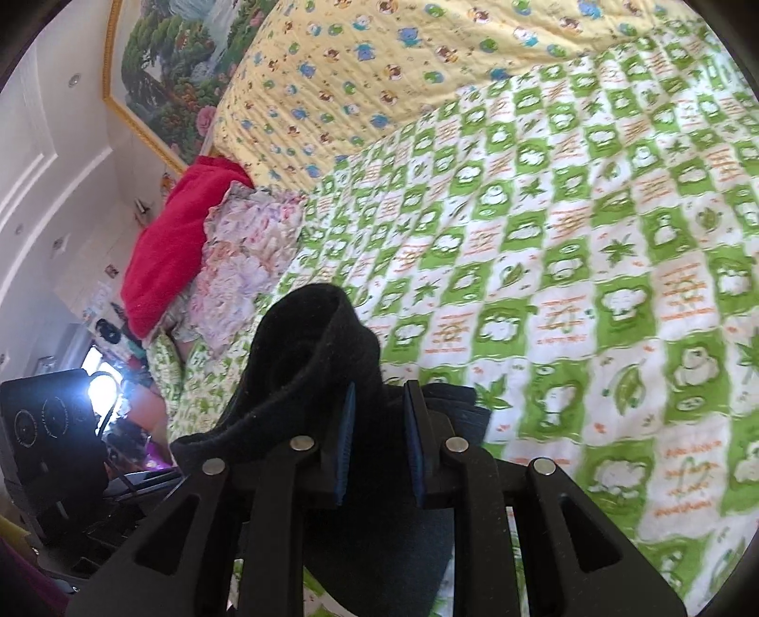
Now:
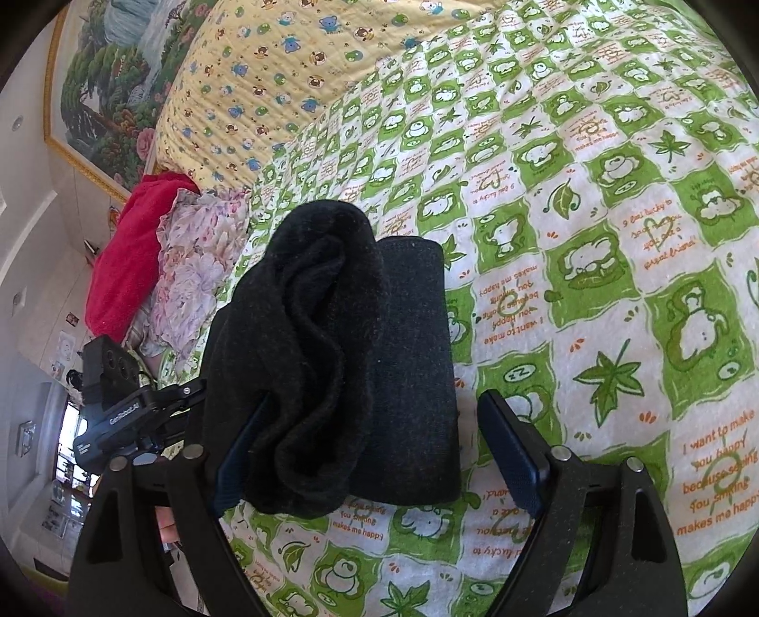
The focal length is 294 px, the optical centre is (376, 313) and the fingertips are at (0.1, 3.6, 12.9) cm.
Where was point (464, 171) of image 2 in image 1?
[537, 285]
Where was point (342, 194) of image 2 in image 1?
[400, 250]
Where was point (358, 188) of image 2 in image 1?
[418, 249]
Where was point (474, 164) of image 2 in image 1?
[550, 280]
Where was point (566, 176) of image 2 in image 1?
[641, 354]
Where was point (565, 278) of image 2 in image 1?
[588, 488]
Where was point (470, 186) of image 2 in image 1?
[539, 318]
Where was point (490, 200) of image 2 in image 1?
[554, 347]
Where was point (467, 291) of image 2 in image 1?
[498, 451]
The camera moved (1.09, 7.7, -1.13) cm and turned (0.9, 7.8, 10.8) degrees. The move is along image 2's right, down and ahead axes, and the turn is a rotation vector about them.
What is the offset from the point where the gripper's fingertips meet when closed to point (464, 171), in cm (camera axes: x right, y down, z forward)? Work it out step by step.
In image 1: (537, 285)
Lens distortion: too large to triangulate
Depth by eye ~ 20.4 cm
Right of the camera ~ 6.9 cm
Down from the camera ~ -11.2 cm
From the fingertips = (right, down, depth) - fingertips = (6.9, -11.2, 20.4) - (0.1, 3.6, 12.9) = (6.8, -14.8, 7.5) cm
Is that point where the fingertips would close? no
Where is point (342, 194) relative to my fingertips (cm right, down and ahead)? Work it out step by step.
In image 1: (400, 250)
Lens distortion: too large to triangulate
Depth by eye ~ 32.2 cm
Right of the camera ~ -4.0 cm
Down from the camera ~ -13.9 cm
From the fingertips = (right, down, depth) - fingertips = (-4.0, -13.9, 32.2) - (0.1, 3.6, 12.9) = (-4.1, -17.5, 19.3) cm
Is that point where the fingertips would close? no
